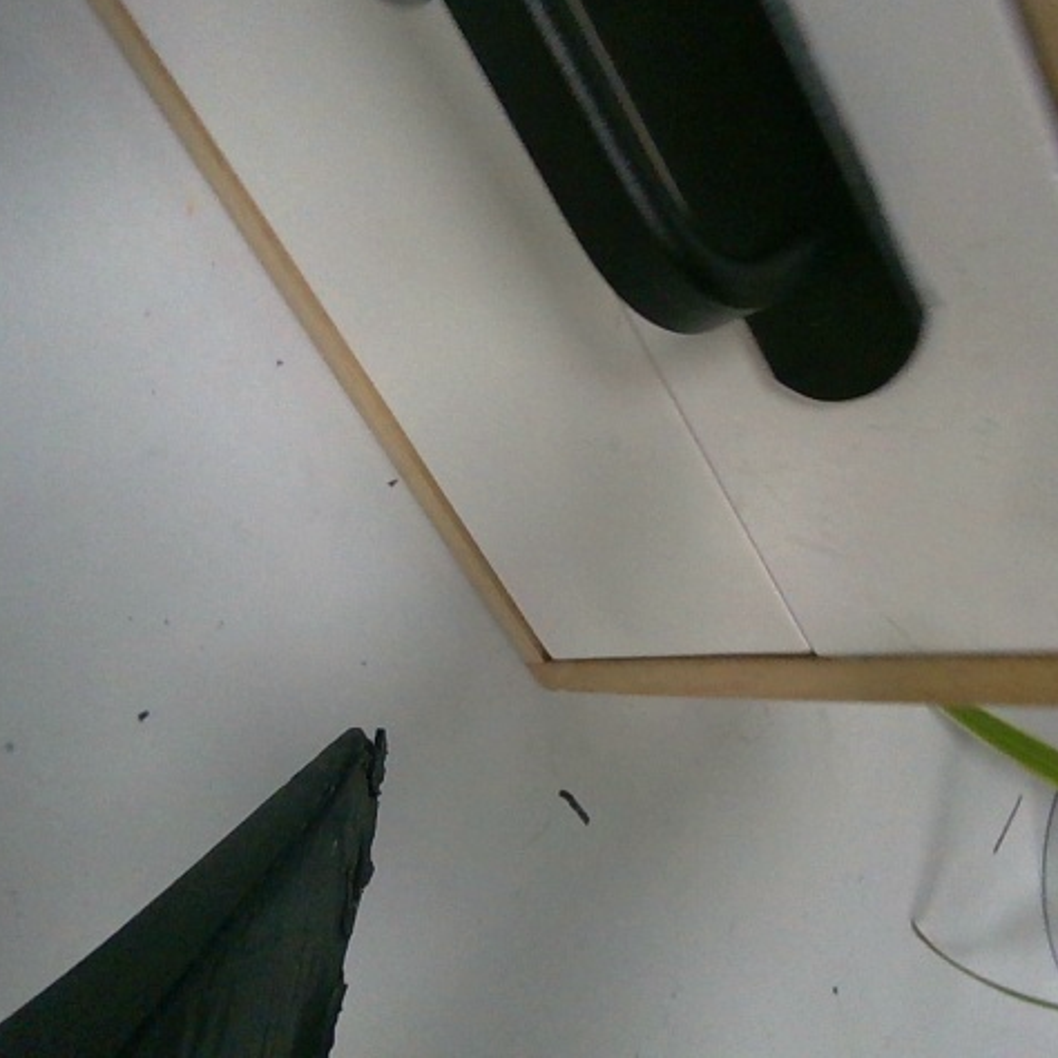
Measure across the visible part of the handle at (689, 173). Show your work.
Physical size ≈ 3.7 cm
Opposite edges: (576, 236), (812, 105)
Size in the image = √((812 − 576)² + (236 − 105)²) = 270 px
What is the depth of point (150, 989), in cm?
6.4
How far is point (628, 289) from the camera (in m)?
0.115
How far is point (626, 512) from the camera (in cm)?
19.9
